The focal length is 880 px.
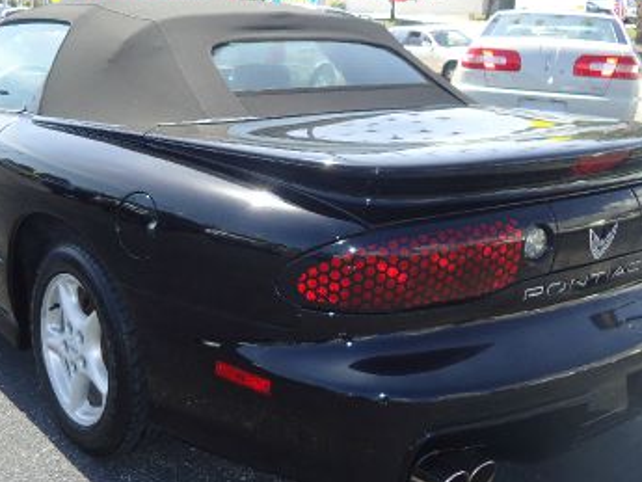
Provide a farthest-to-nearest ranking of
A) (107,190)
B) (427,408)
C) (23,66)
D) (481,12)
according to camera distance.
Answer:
1. (481,12)
2. (23,66)
3. (107,190)
4. (427,408)

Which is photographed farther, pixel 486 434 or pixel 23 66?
pixel 23 66

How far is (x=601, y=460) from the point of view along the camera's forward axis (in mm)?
3092

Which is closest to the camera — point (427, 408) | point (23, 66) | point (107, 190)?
point (427, 408)

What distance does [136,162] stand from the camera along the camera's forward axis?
2538 millimetres

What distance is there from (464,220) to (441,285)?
0.17 metres

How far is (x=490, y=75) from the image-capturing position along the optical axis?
29.7ft

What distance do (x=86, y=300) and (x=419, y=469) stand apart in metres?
1.17

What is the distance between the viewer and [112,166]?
258 centimetres

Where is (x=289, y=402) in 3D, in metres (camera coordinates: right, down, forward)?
(-0.08, 0.39, 2.16)

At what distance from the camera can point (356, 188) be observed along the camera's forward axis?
2125mm

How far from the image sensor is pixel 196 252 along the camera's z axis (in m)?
2.26

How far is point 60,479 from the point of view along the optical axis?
8.92 feet

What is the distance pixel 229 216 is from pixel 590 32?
8.81 metres

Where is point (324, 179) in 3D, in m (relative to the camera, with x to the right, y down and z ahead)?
(0.01, -0.15, 2.15)

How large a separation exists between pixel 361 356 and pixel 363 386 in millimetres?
73

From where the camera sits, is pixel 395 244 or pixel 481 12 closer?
pixel 395 244

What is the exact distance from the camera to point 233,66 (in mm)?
3138

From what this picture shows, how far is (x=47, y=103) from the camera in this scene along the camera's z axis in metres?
3.08

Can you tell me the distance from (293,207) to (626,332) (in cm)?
103

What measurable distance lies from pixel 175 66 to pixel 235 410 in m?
1.29

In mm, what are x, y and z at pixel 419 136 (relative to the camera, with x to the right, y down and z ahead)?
(286, -306, 2609)

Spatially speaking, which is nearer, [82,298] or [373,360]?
[373,360]
